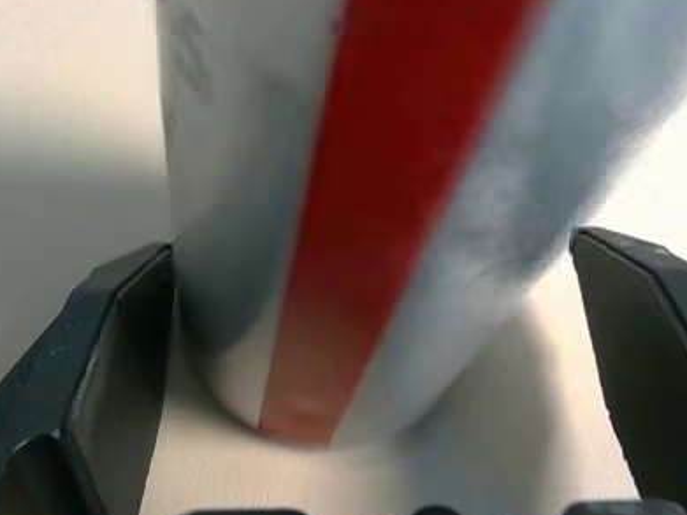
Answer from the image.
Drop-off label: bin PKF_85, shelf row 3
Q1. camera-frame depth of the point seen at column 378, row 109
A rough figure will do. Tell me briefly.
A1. Estimated at 6 centimeters.

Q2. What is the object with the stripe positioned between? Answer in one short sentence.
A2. It is between the two black gripper fingers.

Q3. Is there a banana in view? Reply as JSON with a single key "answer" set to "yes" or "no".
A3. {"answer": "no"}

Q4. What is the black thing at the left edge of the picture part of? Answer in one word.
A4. Gripper

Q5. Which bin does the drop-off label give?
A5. PKF_85

